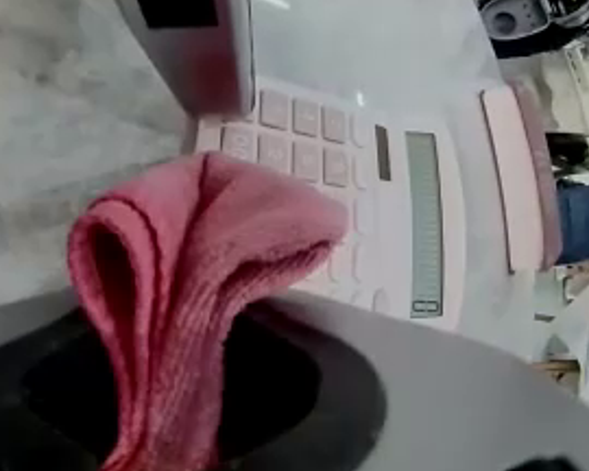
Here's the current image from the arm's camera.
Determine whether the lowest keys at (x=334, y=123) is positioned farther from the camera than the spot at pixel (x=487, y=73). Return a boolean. false
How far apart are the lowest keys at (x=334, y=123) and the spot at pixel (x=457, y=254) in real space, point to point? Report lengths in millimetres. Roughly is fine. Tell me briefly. About 100 mm.
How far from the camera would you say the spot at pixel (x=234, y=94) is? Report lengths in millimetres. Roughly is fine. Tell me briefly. About 100 mm.
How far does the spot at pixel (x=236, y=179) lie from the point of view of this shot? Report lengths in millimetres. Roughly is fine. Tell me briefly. Around 100 mm.
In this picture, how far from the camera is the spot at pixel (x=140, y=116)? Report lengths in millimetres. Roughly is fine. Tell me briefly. Somewhere near 117 mm.
